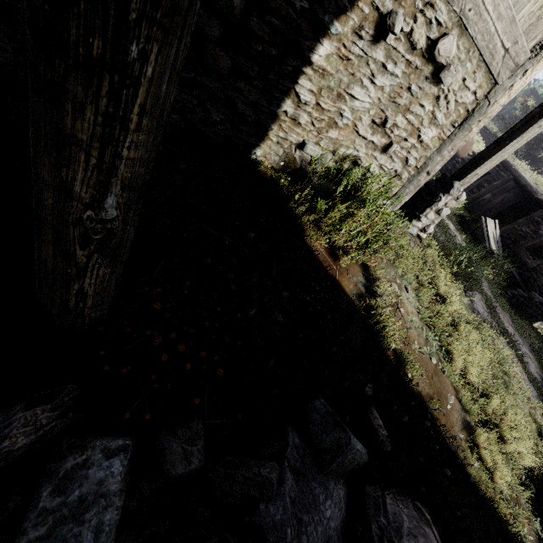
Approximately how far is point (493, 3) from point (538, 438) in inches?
252

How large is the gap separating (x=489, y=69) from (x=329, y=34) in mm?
2582

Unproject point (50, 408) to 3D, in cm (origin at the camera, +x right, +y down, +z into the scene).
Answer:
(-117, 72, 144)

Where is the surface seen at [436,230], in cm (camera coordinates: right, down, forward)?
(455, -113, 748)

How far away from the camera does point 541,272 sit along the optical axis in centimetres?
1116

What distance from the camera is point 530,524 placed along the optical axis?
128 inches

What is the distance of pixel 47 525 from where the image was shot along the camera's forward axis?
3.81 feet

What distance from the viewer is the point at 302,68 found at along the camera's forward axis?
3039 mm

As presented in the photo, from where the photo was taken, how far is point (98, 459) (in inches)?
54.3

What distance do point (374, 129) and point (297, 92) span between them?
1.42 m

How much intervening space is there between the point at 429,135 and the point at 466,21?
1466mm

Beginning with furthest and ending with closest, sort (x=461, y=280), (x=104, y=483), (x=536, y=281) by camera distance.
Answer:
(x=536, y=281), (x=461, y=280), (x=104, y=483)

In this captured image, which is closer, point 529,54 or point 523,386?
point 529,54

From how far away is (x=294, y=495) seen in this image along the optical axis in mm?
1633

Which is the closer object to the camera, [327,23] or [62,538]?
[62,538]

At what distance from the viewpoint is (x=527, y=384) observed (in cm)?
558

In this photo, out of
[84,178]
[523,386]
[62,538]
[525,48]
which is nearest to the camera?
[84,178]

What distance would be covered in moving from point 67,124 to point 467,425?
4.78 m

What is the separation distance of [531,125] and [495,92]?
4.91ft

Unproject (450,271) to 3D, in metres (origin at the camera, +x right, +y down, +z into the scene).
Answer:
(4.22, 0.01, 6.42)

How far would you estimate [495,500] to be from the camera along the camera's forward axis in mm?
3020

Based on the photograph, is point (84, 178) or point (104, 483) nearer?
point (84, 178)

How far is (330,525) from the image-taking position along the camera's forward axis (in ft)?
5.50
